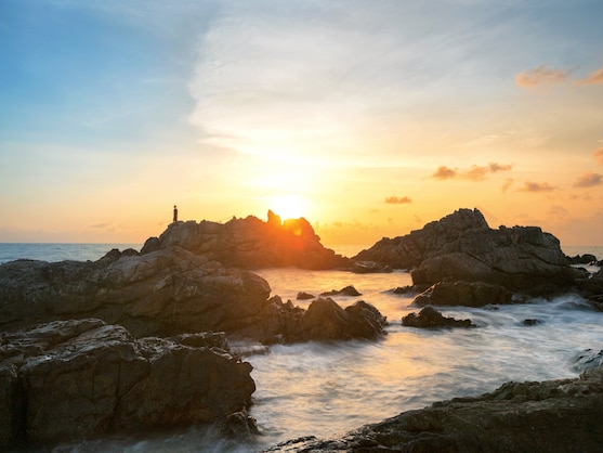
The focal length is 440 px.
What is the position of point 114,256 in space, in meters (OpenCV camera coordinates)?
(-8.78, 1.41, 20.51)

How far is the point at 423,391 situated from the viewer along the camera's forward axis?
40.5 feet

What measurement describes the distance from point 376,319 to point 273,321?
535 centimetres

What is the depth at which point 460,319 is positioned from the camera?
78.7 ft

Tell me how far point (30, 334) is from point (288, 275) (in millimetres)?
44623

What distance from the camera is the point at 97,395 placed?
897cm

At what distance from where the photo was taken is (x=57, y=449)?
8.22 metres

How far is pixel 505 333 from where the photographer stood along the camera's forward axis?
21.2 metres

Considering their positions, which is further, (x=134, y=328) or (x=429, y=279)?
(x=429, y=279)

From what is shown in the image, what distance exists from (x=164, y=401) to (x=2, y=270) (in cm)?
1201

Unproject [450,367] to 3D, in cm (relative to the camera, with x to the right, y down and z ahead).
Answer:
(498, 472, 1473)

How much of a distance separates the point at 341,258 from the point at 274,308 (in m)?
53.6

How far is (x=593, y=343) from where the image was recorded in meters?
19.2

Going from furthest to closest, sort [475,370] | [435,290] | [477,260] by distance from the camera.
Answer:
[477,260]
[435,290]
[475,370]

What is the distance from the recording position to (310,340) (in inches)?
704

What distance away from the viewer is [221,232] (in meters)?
64.0

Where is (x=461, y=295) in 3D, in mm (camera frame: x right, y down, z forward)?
(10433, 4494, 28799)

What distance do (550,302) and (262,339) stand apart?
22.0 meters

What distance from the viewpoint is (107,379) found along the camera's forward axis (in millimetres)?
9069

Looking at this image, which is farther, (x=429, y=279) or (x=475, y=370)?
(x=429, y=279)

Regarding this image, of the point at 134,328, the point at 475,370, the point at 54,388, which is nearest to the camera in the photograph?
the point at 54,388

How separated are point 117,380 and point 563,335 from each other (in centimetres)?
1993

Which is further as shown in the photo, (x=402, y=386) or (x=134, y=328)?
(x=134, y=328)
